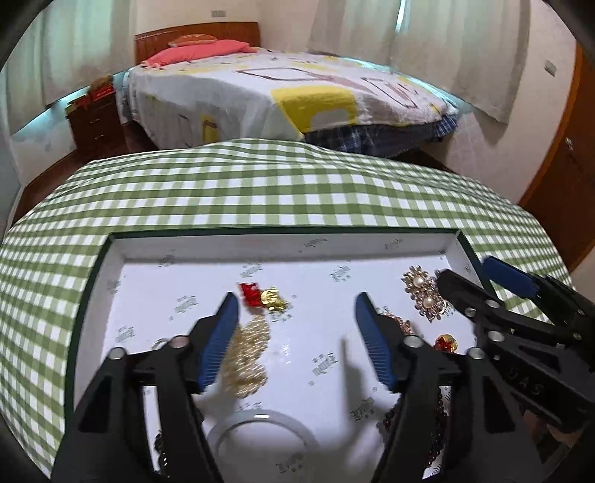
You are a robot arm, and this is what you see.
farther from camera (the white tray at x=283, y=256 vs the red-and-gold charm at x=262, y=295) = white tray
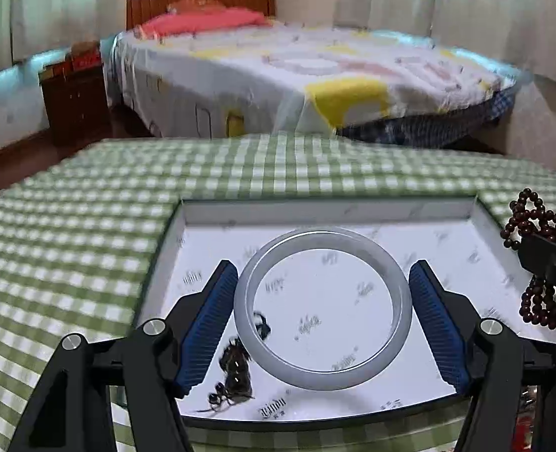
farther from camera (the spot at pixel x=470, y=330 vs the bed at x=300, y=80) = bed at x=300, y=80
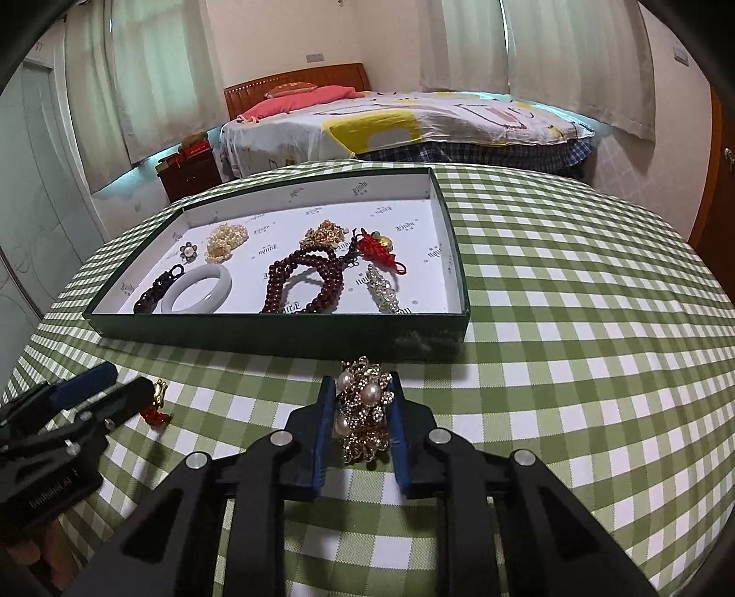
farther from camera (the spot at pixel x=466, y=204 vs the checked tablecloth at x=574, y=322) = spot at pixel x=466, y=204
